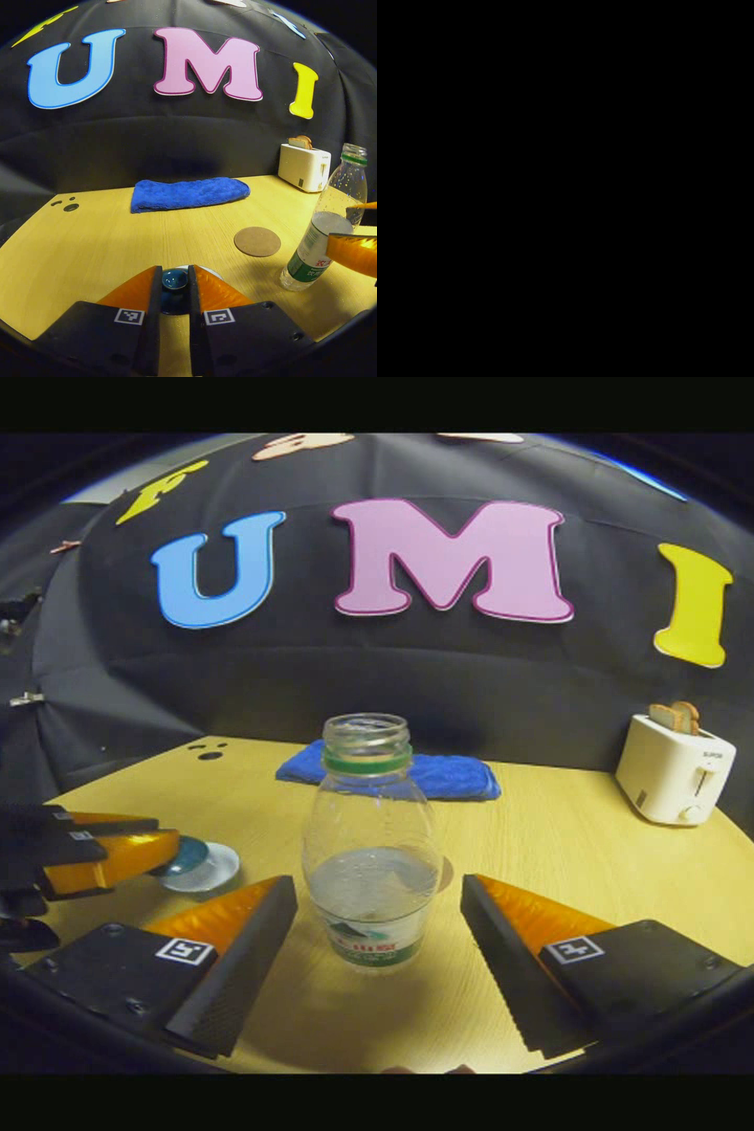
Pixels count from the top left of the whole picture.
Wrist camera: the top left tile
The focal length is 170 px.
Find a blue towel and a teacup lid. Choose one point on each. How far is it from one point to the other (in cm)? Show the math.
Blue towel: at (188, 192), depth ≈ 51.3 cm
Teacup lid: at (174, 278), depth ≈ 12.4 cm
Gap across the image ≈ 8.8 cm
Depth gap = 51.3 - 12.4 = 38.9 cm
Total distance = sqrt(gap across the image^2 + depth gap^2) = sqrt(8.8^2 + 38.9^2) = 39.9 cm
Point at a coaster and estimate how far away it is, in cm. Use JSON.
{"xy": [257, 241], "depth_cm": 28.9}
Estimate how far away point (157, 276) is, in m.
0.12
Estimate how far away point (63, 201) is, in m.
0.52
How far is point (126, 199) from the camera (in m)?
0.53
